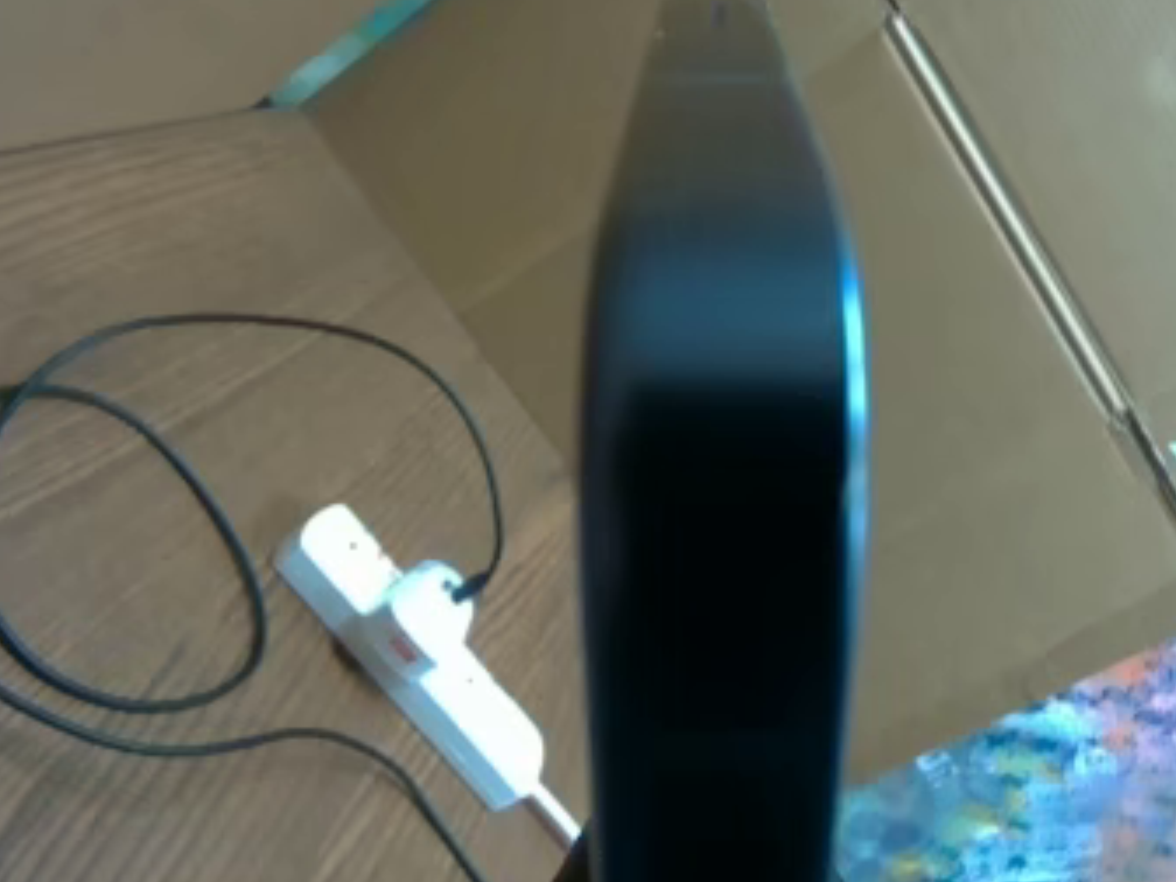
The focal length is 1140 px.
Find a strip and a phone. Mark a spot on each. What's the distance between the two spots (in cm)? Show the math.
Strip: at (477, 726), depth ≈ 66.8 cm
Phone: at (726, 498), depth ≈ 4.8 cm
Offset in the image plane ≈ 20.7 cm
Depth offset = 66.8 - 4.8 = 62.0 cm
Distance = sqrt(offset in the image plane^2 + depth offset^2) = sqrt(20.7^2 + 62.0^2) = 65.4 cm
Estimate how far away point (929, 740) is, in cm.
110.6
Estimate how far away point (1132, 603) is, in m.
1.033
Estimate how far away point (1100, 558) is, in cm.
102.0
